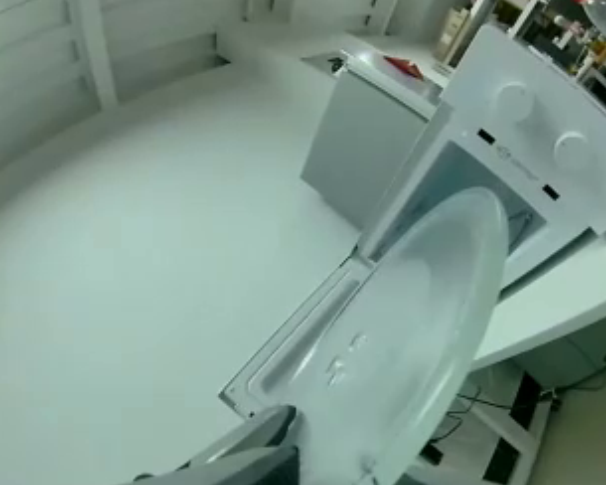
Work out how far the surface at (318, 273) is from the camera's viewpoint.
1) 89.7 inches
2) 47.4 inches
2
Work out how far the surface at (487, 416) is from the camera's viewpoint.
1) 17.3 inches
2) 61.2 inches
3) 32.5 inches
3
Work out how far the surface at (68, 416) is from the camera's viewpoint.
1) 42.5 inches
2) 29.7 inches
2
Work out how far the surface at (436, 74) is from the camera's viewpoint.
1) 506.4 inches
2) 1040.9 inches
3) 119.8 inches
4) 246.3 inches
3
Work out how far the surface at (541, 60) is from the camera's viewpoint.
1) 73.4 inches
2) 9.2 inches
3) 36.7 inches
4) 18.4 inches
2
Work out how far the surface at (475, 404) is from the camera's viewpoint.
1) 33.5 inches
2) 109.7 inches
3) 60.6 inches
1
